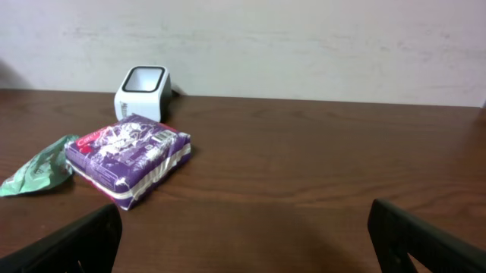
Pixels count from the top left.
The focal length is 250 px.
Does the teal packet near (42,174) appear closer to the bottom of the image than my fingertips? no
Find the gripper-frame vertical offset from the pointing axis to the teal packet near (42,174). down 9.7cm
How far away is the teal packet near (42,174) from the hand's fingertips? 32.0cm
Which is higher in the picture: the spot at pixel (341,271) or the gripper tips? the gripper tips
